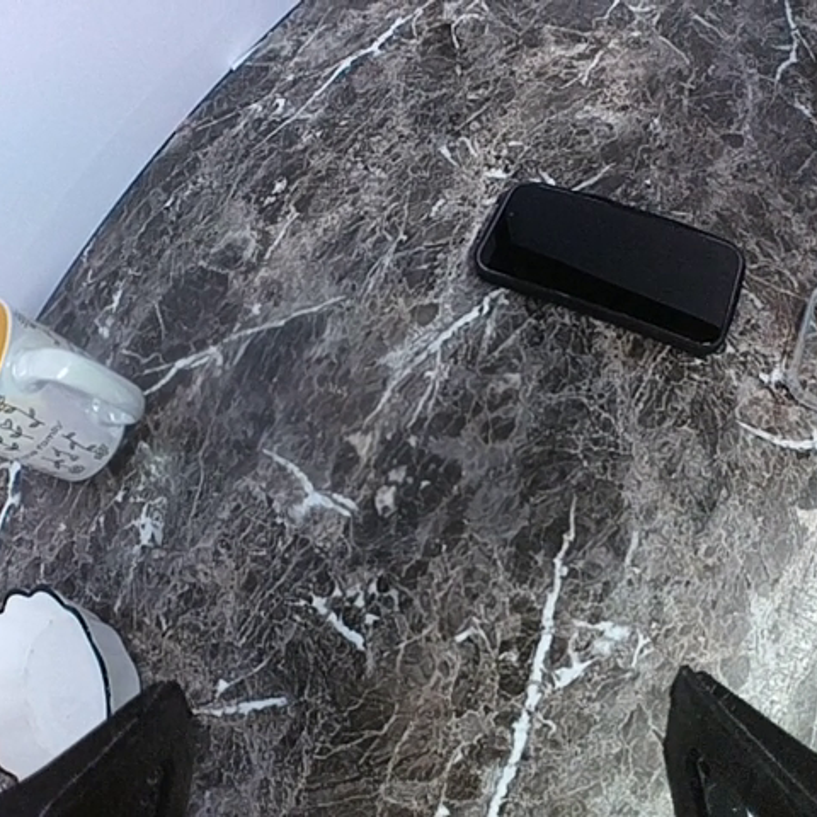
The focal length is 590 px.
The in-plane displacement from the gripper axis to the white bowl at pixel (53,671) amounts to 9.7 inches to the left and 7.8 inches down.
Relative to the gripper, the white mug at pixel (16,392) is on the left.
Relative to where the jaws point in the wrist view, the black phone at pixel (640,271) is 1.4 inches up.
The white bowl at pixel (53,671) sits 13.7 inches from the gripper's fingertips.
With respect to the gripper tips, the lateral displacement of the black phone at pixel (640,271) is 4.8 inches to the right.
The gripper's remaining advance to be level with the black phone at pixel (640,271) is 9.7 inches.
